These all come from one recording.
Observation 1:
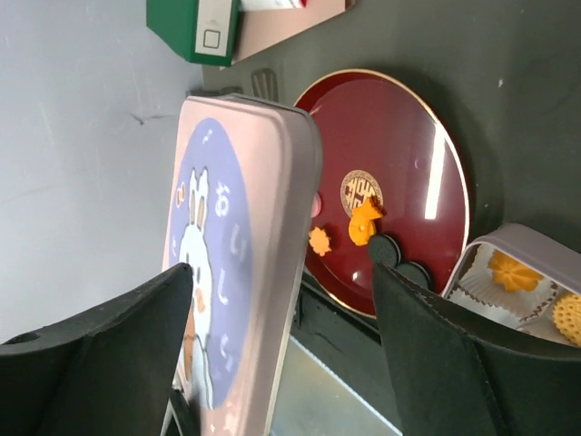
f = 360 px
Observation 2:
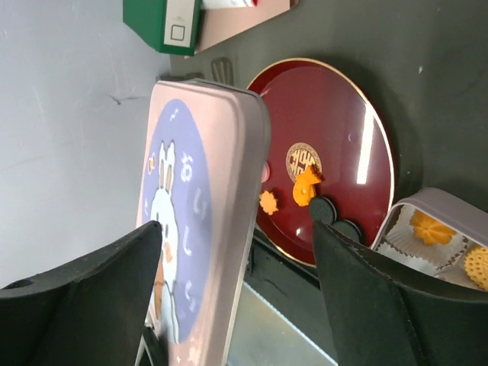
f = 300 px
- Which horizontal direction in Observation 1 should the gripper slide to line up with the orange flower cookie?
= right
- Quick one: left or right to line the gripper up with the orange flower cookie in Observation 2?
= right
